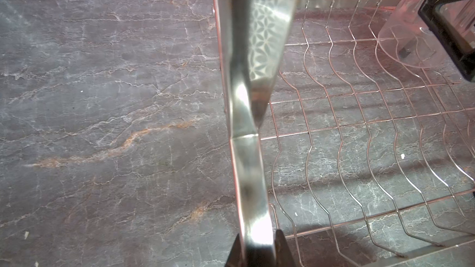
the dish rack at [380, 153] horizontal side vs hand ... right
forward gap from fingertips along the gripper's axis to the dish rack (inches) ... 6
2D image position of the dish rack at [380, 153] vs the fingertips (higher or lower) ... higher
